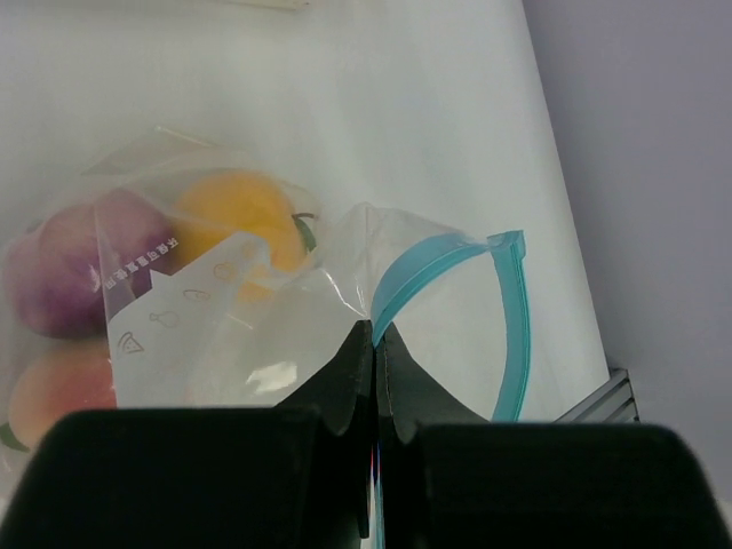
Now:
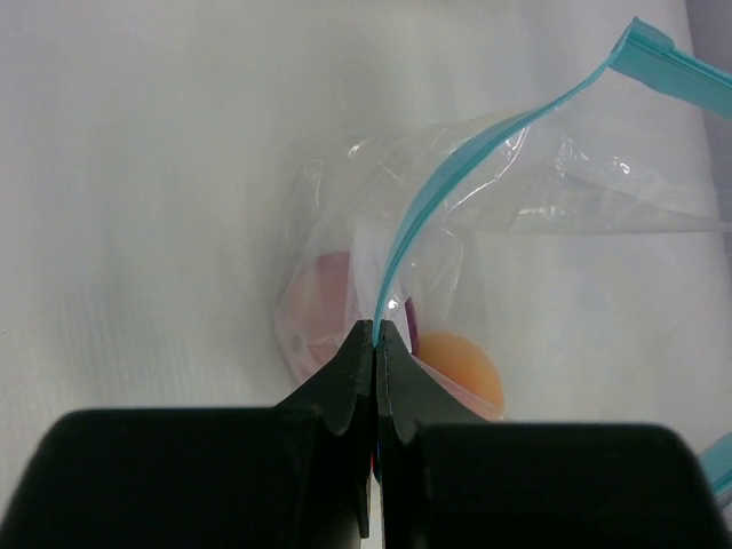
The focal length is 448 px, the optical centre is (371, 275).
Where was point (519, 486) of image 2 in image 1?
on the gripper
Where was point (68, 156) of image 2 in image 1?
out of view
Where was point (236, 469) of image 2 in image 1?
on the gripper
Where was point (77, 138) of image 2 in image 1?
out of view
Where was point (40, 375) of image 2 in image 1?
out of view
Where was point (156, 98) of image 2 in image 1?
out of view
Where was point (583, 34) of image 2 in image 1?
[428, 49]
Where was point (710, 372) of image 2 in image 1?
[570, 344]
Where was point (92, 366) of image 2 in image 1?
out of view
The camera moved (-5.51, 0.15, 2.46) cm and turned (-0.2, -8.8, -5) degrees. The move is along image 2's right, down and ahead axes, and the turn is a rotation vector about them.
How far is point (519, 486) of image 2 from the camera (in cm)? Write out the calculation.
In image 1: it moves with the camera, so can't triangulate
Depth by eye ≈ 3.0 cm
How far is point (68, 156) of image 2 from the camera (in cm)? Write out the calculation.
In image 1: out of view, so can't triangulate
Depth by eye ≈ 20.6 cm
